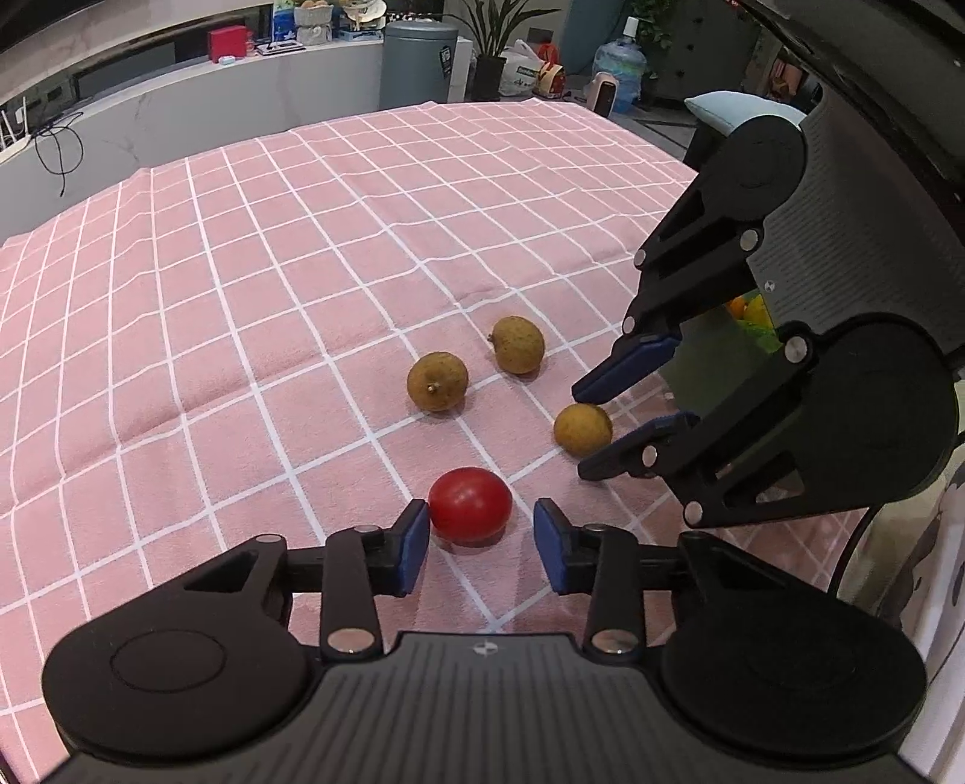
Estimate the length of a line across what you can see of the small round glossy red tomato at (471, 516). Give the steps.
True size ≈ 3.0 cm
Endpoints: (471, 467), (471, 547)
Size in the image = 547 - 467 = 80 px
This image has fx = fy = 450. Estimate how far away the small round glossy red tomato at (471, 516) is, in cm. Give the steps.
Distance = focal length · true size / size in the image = 450 · 3.0 / 80 = 16.9 cm
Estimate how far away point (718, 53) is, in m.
2.001
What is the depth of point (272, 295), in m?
0.233
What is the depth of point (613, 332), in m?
0.258
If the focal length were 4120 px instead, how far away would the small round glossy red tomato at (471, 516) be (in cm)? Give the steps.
Distance = focal length · true size / size in the image = 4120 · 3.0 / 80 = 154.5 cm
